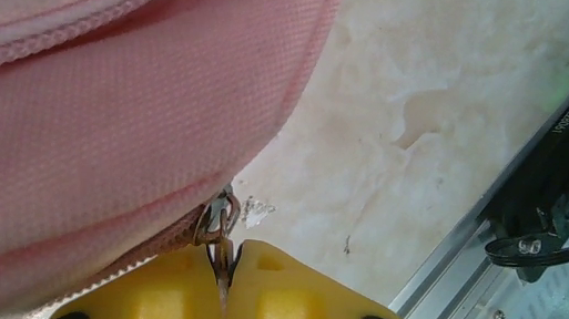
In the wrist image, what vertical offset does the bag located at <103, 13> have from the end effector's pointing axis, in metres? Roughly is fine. Jog 0.05 m up.
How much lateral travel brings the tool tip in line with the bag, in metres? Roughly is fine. 0.02 m to the left, roughly.
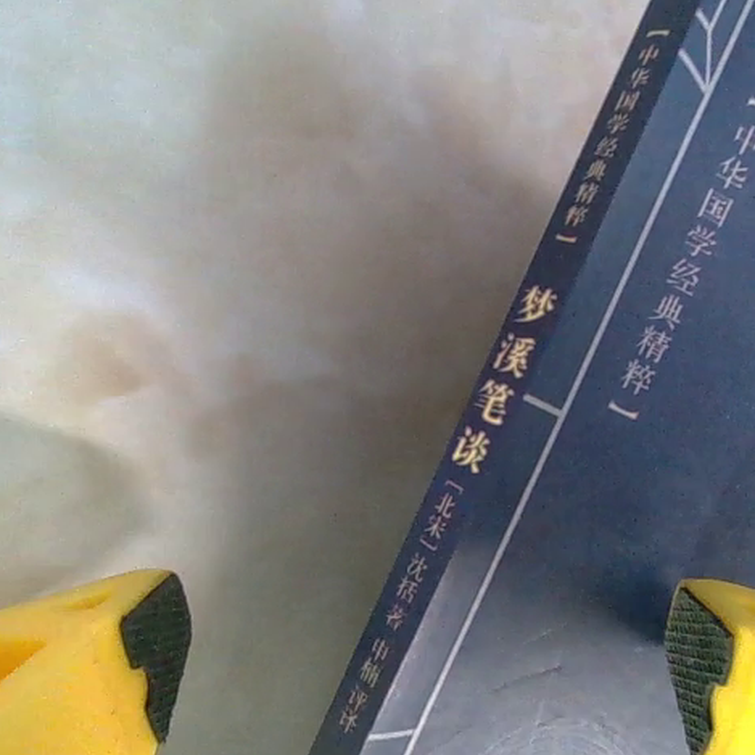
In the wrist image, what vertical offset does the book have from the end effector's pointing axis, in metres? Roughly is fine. Jog 0.03 m up.
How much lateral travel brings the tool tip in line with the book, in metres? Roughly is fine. 0.04 m to the right, roughly.
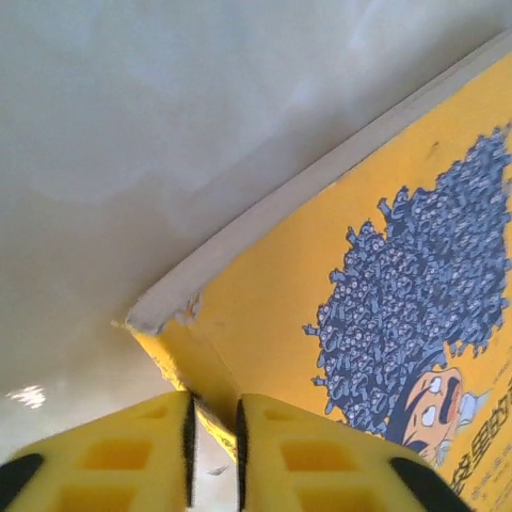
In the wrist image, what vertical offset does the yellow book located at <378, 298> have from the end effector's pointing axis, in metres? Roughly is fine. Jog 0.01 m up.
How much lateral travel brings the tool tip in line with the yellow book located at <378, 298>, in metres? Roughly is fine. 0.04 m to the right, roughly.
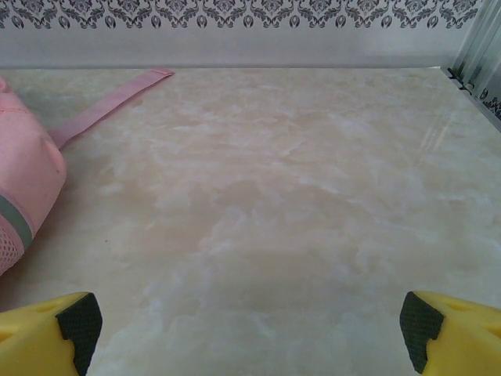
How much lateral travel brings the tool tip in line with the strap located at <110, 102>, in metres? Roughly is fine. 0.15 m to the left, roughly.
